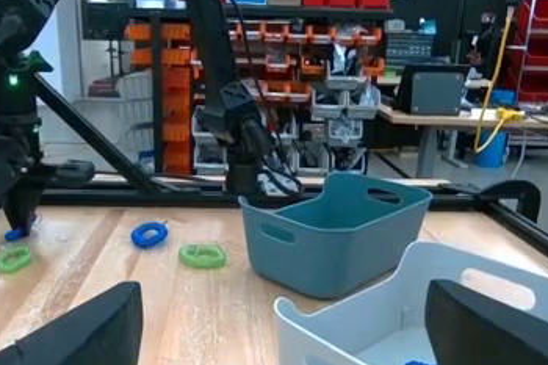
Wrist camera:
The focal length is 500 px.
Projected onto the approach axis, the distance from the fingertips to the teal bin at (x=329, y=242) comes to 32.7 cm.
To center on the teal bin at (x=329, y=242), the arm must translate right.
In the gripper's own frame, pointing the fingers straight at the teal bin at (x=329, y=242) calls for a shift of 7.8 cm right and 13.1 cm down.
